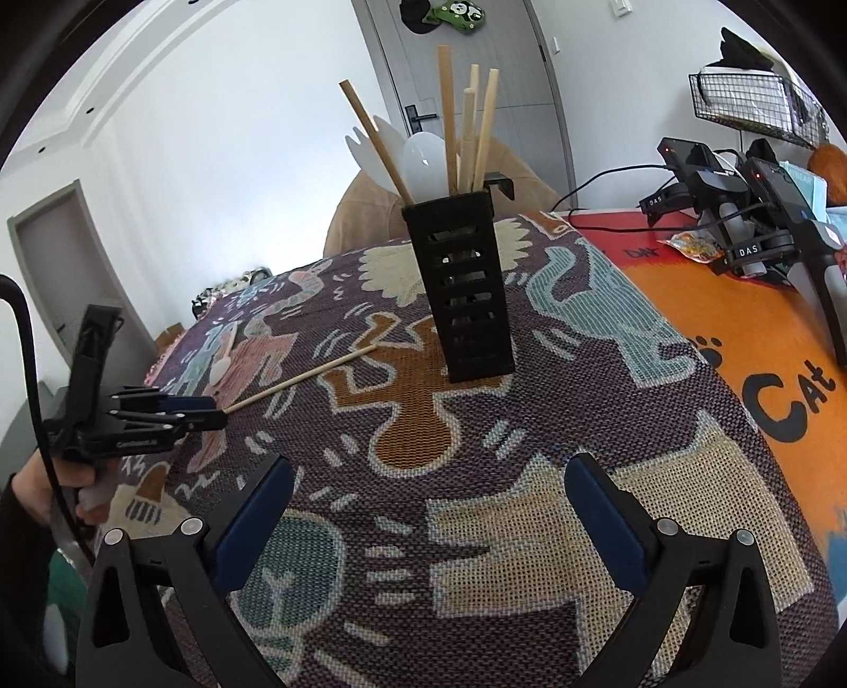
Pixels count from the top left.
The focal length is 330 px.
**Does the width of the black holder at (x=451, y=233) exceed 3 cm? (yes/no)**
yes

**Which is further into the scene, the patterned woven blanket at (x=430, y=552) or the black holder at (x=451, y=233)?**
black holder

**How far is the black holder at (x=451, y=233) to the patterned woven blanket at (x=430, y=552), in cm? Digits only.**
16.1

**How far into the scene is the wooden chopstick at (x=445, y=91), counting from the camera, in cm? Digits only.**
11.2

